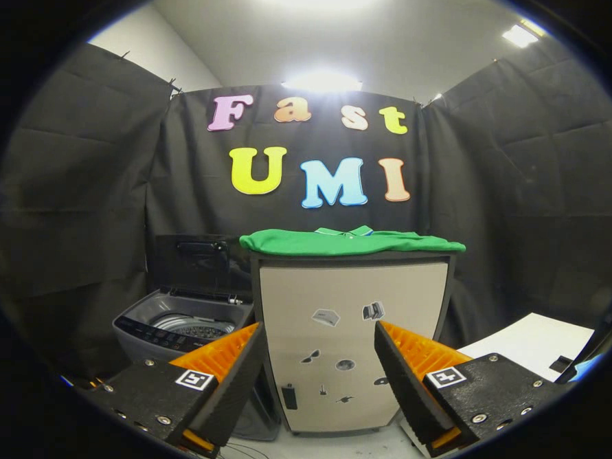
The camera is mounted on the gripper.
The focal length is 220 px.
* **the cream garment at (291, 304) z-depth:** not in frame
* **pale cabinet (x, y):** (353, 346)
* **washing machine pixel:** (181, 326)
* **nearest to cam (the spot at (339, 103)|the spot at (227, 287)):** the spot at (227, 287)
